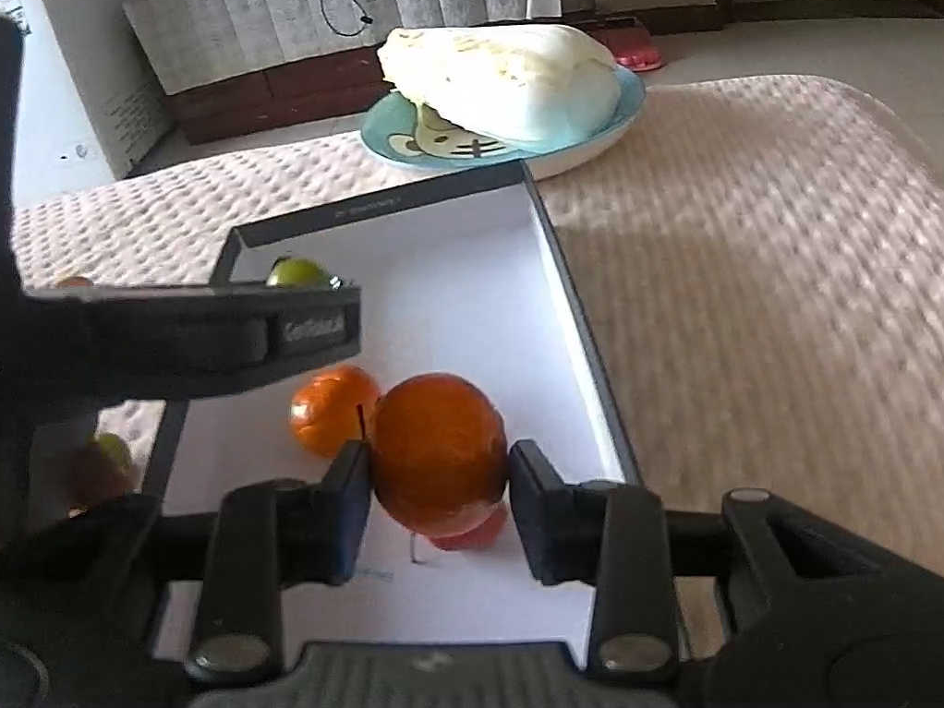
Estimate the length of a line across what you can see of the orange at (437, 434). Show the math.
True size ≈ 3.5 cm
Edges: (432, 374), (446, 537)
Apparent size = sqrt((446 - 432)^2 + (537 - 374)^2) = 164 px
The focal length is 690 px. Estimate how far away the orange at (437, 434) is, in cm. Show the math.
Distance from the camera = focal length * true size / apparent size = 690 * 3.5 / 164 = 14.7 cm
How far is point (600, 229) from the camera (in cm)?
37.7
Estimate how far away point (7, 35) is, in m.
0.105
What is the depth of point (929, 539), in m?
0.181
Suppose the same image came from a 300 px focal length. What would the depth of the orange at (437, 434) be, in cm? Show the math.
Distance from the camera = focal length * true size / apparent size = 300 * 3.5 / 164 = 6.4 cm
